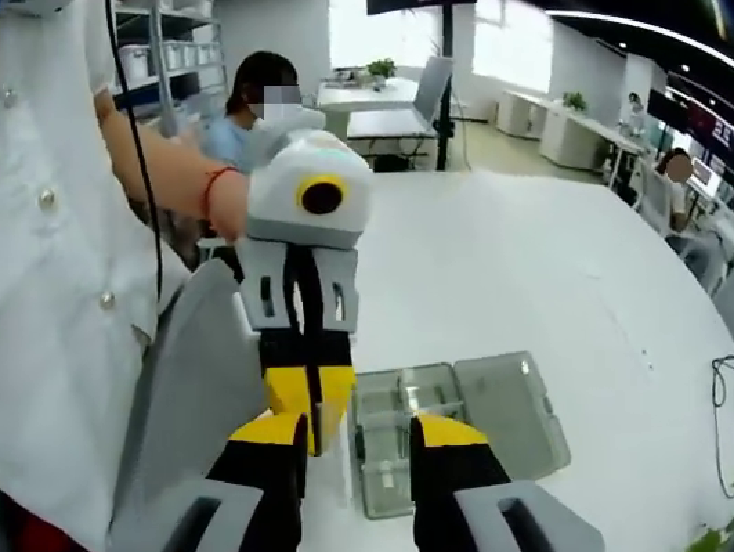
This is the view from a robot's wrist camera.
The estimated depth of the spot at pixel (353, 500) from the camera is 0.241 m.
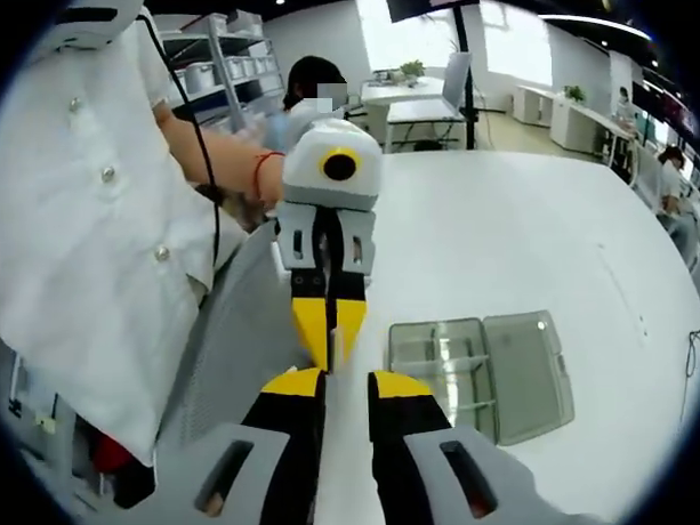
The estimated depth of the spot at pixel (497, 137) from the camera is 2.517 m.
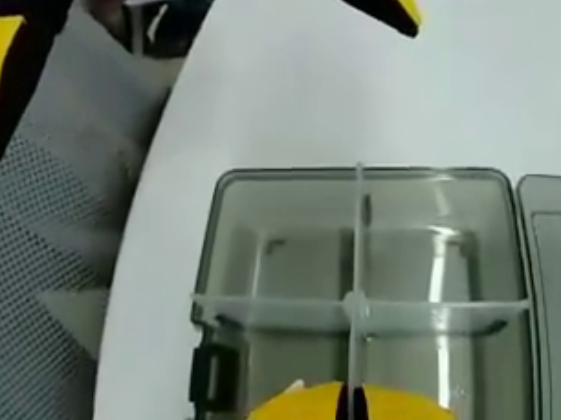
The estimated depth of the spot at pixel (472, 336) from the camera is 0.145 m.
